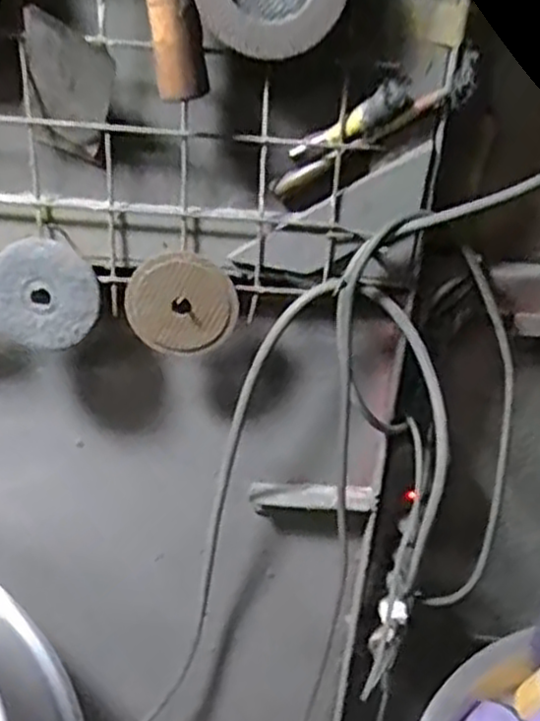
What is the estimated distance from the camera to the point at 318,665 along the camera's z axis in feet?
2.734

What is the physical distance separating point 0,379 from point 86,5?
1.090ft

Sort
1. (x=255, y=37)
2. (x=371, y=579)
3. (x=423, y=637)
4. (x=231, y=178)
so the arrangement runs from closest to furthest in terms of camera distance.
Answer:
1. (x=255, y=37)
2. (x=231, y=178)
3. (x=371, y=579)
4. (x=423, y=637)

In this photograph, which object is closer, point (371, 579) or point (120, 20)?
point (120, 20)

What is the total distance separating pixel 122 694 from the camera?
2.726 ft

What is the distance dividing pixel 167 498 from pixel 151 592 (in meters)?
0.124

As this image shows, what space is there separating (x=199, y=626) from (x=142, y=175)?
0.462m

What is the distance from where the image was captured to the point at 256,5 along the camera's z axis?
0.511m

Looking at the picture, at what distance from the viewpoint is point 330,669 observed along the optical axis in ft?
2.730

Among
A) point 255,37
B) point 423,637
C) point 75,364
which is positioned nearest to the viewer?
point 255,37

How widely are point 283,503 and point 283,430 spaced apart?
74mm

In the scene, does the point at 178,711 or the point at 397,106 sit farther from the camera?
the point at 178,711

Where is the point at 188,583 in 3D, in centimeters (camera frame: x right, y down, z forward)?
(-8.5, 23.2, 77.4)

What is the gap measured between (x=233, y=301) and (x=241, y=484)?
19.3 cm

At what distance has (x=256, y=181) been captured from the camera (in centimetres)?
59.0

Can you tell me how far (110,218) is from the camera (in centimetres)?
59.4

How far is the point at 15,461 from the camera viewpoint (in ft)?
2.462

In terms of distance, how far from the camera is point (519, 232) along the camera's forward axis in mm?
693

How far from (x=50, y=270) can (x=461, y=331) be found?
14.03 inches

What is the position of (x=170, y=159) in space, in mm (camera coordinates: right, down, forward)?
(-73, -145, 583)

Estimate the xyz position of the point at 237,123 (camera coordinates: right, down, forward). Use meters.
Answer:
(-0.023, -0.164, 0.561)

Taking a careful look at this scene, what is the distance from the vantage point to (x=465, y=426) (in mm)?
780
